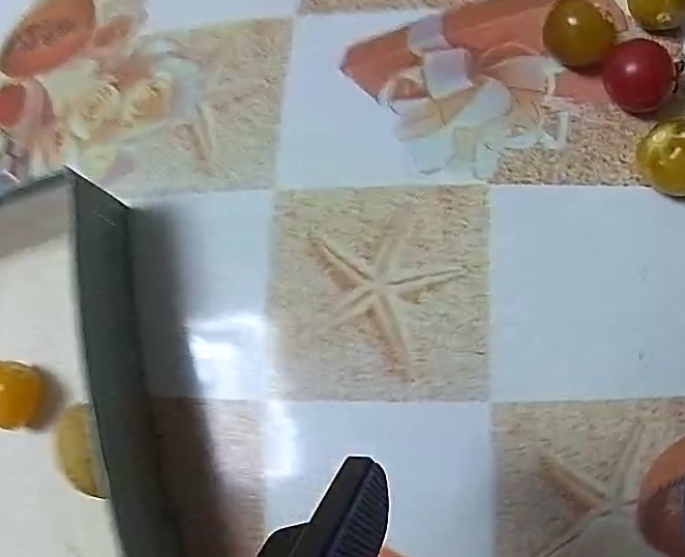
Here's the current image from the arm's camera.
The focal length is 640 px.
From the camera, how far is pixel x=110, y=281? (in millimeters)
Somewhere near 188 mm.
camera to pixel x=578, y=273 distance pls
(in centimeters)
Roughly 17.4 cm.
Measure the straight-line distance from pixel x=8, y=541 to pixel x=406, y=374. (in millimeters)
approx 155 mm
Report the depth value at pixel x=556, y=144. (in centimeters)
Somewhere near 18.4 cm.
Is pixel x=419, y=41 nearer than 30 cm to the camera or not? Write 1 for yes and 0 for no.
1
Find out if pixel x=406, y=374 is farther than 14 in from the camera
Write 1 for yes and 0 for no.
0
